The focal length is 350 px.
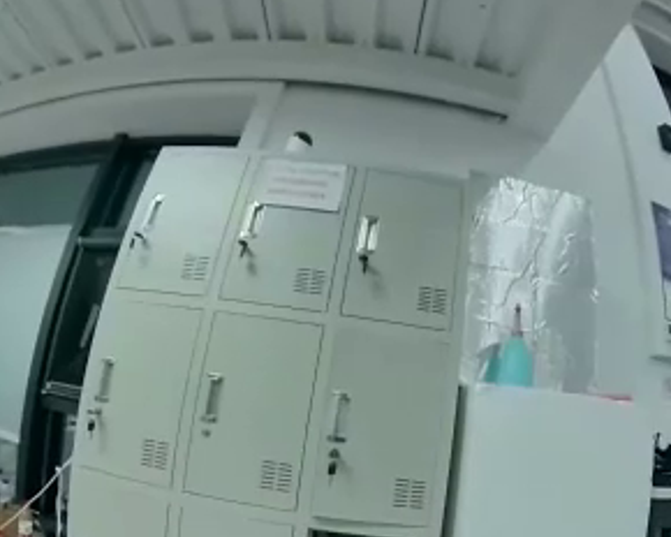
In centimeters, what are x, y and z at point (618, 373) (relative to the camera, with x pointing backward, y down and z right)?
(-109.0, 36.6, 115.2)

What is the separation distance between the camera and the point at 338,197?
924 mm

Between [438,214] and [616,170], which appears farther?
[616,170]

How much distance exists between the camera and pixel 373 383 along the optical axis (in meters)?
0.718

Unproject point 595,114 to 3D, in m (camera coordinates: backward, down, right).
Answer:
(-1.753, -1.018, 1.455)

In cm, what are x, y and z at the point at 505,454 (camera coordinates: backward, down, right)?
(-58.7, 37.3, 34.8)

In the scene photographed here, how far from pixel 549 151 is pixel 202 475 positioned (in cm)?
196.3

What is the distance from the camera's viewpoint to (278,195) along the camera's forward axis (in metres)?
0.935

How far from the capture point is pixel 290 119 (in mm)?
1706

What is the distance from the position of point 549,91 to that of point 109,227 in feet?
7.620

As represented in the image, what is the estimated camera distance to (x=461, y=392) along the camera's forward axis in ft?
2.332

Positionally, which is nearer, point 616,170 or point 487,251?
point 487,251

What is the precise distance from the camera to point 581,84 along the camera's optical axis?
1.348 metres

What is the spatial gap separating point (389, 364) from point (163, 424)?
0.530 m

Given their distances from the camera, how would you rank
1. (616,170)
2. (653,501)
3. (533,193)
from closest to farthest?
(653,501) → (533,193) → (616,170)

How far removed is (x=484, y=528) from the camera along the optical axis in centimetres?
52.6

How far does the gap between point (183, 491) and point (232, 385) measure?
26.3 centimetres

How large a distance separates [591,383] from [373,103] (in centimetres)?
157.3

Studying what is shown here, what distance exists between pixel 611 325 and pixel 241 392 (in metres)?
1.438

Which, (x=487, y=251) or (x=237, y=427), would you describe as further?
(x=487, y=251)

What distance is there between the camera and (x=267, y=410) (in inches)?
27.94

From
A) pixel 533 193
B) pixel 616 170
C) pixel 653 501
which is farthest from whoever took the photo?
pixel 616 170

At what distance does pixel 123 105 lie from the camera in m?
1.873
